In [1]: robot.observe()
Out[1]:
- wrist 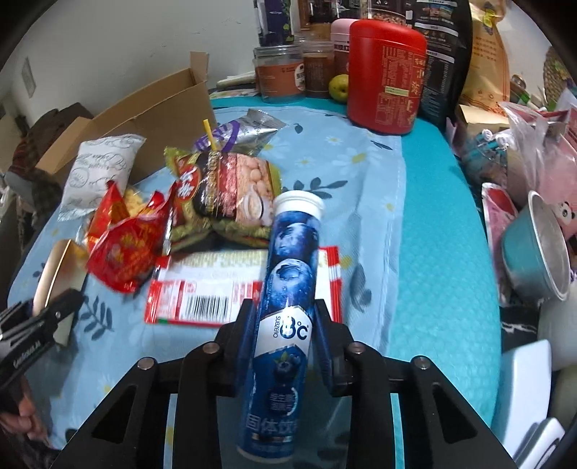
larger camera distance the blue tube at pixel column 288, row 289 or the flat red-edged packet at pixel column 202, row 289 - The flat red-edged packet
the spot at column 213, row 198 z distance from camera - 12.7 cm
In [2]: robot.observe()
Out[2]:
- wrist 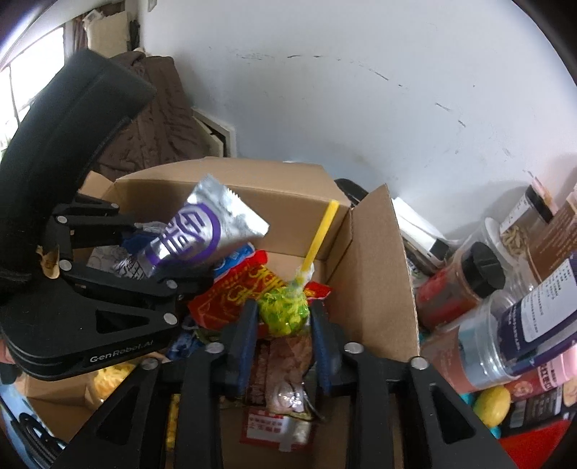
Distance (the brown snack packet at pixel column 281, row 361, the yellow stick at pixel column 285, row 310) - 5.4 cm
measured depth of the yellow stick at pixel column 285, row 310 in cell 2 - 10.2 cm
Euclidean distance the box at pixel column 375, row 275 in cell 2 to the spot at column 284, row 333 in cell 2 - 6.1 cm
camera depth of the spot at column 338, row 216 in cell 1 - 16.4 cm
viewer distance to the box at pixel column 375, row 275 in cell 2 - 12.0 cm
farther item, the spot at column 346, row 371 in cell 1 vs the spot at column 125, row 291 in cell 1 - The spot at column 125, row 291 in cell 1
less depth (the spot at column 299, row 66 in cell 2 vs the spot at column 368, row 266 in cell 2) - The spot at column 368, row 266 in cell 2
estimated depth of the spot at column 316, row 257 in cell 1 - 11.9 cm
